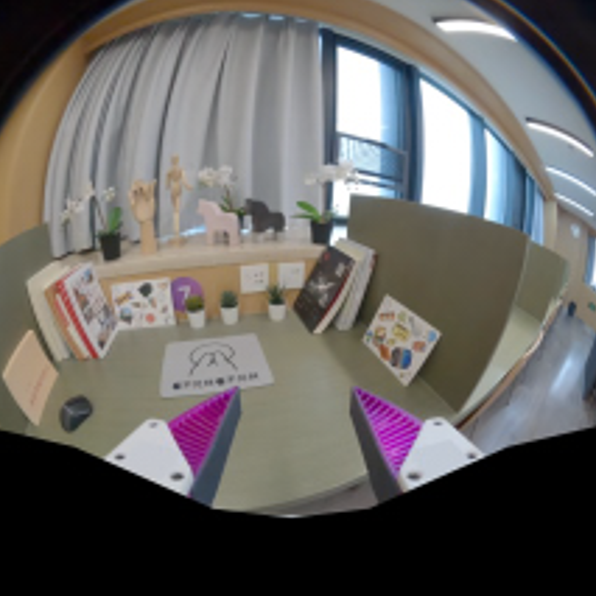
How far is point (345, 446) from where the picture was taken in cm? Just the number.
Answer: 36.5
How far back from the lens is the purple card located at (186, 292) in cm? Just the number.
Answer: 68.1
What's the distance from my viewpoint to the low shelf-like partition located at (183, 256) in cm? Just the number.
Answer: 63.9
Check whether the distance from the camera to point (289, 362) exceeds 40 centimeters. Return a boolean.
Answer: True
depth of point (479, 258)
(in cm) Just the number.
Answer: 34.4
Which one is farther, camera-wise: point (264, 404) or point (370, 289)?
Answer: point (370, 289)
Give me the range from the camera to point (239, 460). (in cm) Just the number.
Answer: 32.7
